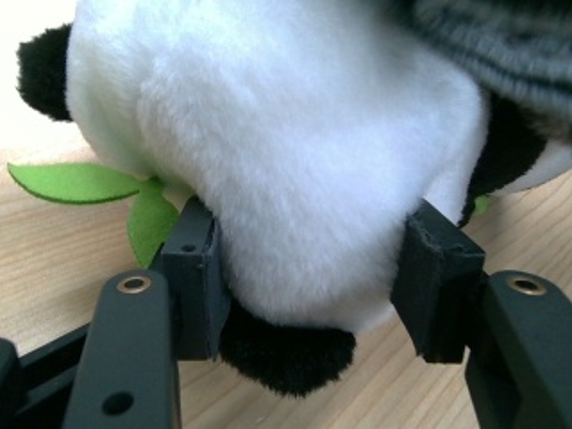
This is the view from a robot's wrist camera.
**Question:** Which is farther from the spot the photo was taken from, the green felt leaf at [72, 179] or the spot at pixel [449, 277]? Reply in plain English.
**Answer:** In terms of distance to the camera, between the green felt leaf at [72, 179] and the spot at pixel [449, 277] the larger belongs to the green felt leaf at [72, 179].

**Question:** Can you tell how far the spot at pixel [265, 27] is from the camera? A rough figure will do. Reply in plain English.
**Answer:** The spot at pixel [265, 27] sits 0.09 m from the camera.

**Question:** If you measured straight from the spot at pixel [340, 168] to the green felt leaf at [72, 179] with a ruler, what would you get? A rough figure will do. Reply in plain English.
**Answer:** distance from the spot at pixel [340, 168] to the green felt leaf at [72, 179] is roughly 0.08 m

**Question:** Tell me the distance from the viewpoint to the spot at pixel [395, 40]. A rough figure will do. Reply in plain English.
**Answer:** The estimated depth of the spot at pixel [395, 40] from the camera is 0.10 m.

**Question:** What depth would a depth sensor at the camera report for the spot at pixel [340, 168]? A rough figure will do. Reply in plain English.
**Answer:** The distance between the lens and the spot at pixel [340, 168] is 0.09 m.

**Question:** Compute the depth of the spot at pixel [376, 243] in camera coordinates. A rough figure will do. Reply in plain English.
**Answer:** The spot at pixel [376, 243] has a depth from the camera of 0.09 m.

